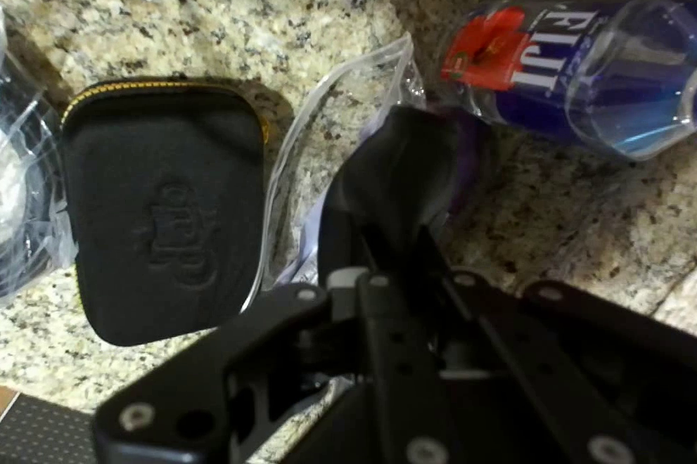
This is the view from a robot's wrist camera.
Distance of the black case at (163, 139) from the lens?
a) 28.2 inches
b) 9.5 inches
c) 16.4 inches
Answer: b) 9.5 inches
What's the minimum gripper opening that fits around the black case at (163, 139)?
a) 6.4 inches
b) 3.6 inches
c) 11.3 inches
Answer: b) 3.6 inches
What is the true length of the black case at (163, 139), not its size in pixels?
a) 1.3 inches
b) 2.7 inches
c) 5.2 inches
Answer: c) 5.2 inches
